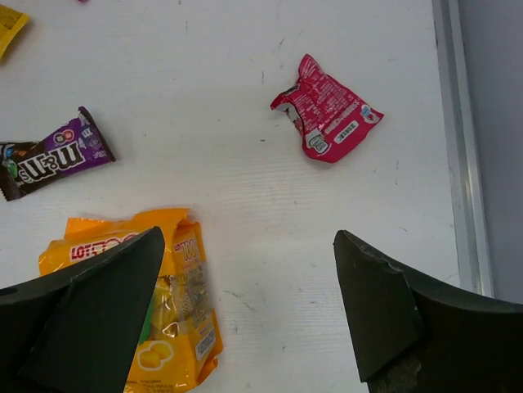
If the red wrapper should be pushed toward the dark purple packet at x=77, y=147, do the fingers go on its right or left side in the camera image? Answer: right
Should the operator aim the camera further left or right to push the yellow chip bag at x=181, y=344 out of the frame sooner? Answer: right
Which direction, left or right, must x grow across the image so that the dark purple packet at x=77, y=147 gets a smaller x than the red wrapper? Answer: right
